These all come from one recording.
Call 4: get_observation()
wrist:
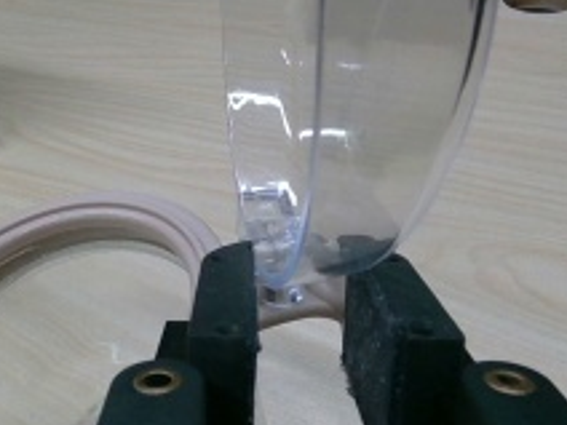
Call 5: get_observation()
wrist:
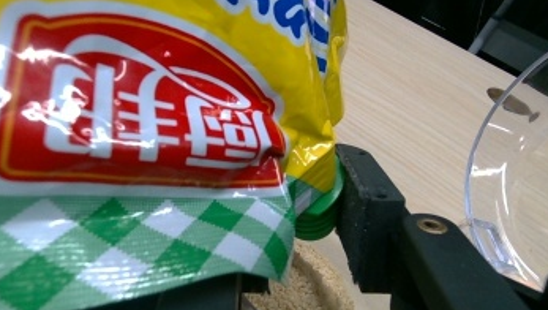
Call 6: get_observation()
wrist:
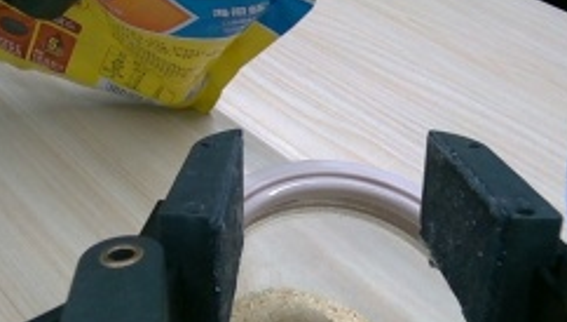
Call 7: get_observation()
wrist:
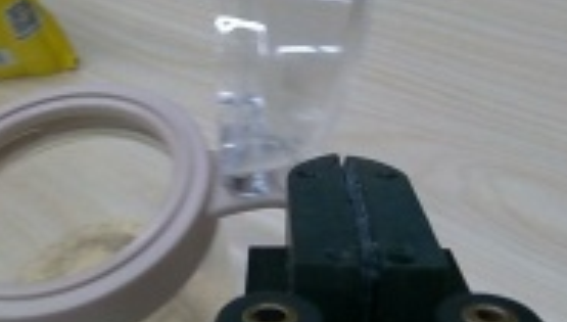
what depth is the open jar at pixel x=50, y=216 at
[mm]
284 millimeters
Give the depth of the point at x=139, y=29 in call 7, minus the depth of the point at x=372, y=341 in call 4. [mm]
295 millimeters
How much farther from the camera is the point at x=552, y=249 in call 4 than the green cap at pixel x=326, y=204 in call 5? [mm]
159 millimeters
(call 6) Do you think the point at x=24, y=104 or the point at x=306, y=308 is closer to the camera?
The point at x=306, y=308
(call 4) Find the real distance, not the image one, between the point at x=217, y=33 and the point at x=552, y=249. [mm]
287 millimeters
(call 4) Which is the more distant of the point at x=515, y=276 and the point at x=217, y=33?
The point at x=217, y=33
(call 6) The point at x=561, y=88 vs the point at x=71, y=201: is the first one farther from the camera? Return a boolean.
True
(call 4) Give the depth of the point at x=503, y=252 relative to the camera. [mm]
248 millimeters
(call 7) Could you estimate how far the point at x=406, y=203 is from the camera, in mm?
96 millimeters
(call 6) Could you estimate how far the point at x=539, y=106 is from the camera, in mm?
353 millimeters
